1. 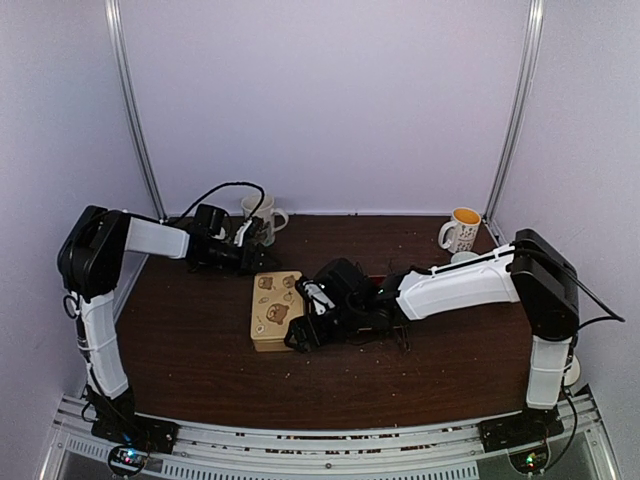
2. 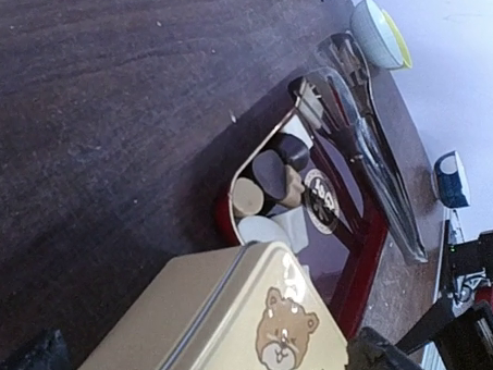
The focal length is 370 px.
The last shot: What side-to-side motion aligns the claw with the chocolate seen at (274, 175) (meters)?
right: 0.041 m
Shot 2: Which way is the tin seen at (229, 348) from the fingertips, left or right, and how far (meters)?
right: 0.007 m
